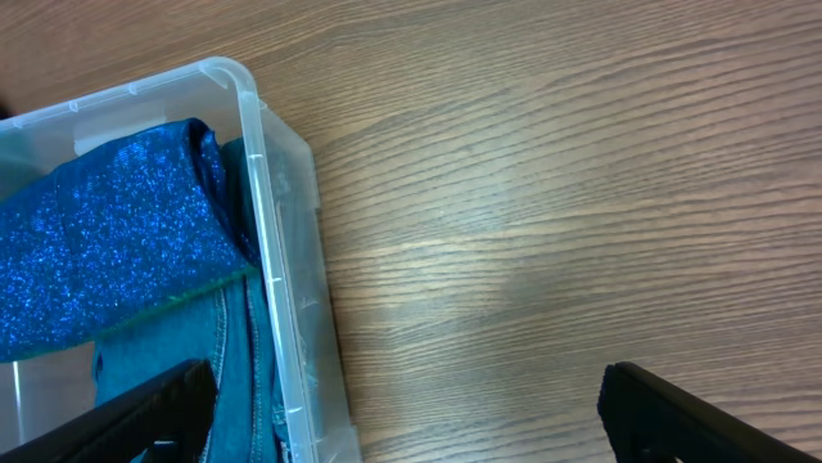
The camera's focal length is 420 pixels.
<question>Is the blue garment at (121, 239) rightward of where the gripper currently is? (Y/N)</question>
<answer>N</answer>
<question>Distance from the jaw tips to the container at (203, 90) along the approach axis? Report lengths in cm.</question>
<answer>~24 cm</answer>
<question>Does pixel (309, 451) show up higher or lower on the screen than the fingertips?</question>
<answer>lower</answer>
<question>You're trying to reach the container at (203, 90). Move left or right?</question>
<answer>left</answer>
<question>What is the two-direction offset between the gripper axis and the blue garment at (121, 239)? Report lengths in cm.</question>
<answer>left: 20 cm and down: 6 cm</answer>
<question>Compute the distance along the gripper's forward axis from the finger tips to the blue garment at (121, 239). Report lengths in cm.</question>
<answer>~19 cm</answer>
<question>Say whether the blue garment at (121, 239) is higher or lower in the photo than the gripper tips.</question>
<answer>higher</answer>
